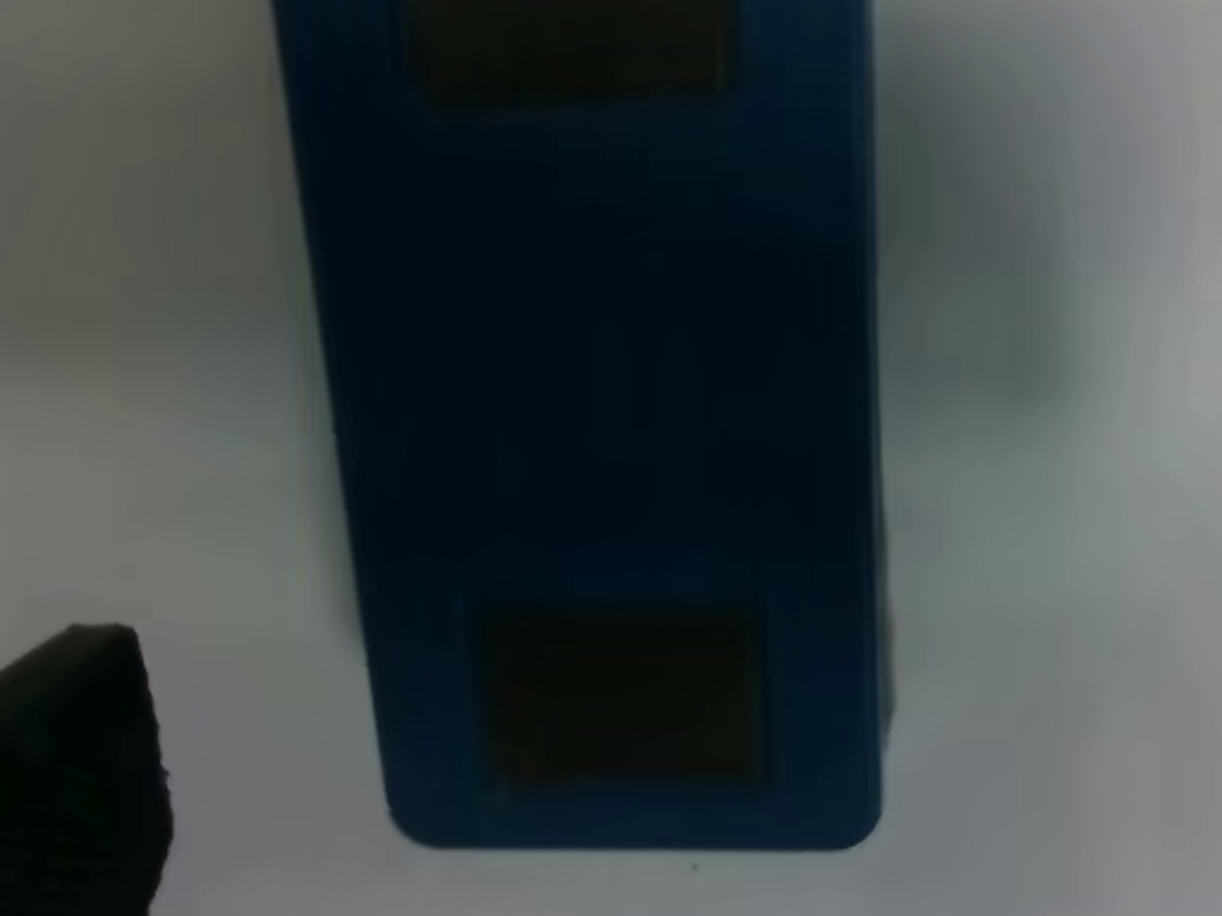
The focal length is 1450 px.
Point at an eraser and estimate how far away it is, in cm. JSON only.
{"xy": [596, 345], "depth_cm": 13.5}
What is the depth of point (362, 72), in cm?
12.9
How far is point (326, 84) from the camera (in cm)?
12.9
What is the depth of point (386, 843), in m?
0.182
